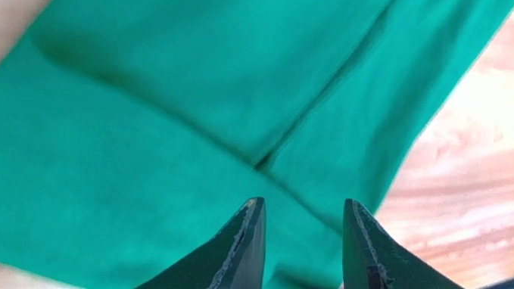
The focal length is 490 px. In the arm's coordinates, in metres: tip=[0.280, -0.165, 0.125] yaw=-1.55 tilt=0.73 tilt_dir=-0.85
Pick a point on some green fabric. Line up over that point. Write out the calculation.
Green fabric: at (234, 69)
Going straight down, the gripper lands at: (171, 103)
Error right in the image ~ 0.034 m
Error up in the image ~ 0.012 m
Image right, in the arm's axes = (cos(yaw), sin(yaw)) = (cos(-1.55), sin(-1.55)) = (0.021, -1.000)
Image up, in the arm's axes = (-sin(yaw), cos(yaw)) = (1.000, 0.021)
Move = error right * image right + error up * image up = 0.034 * (0.021, -1.000) + 0.012 * (1.000, 0.021) = (0.013, -0.034) m
Goal = tip + move = (0.280, -0.165) + (0.013, -0.034) = (0.293, -0.199) m
Distance to move = sqrt(0.013**2 + (-0.034)**2) = 0.036 m
Already lined up (within 0.02 m)? 0.036 >= 0.02, so no
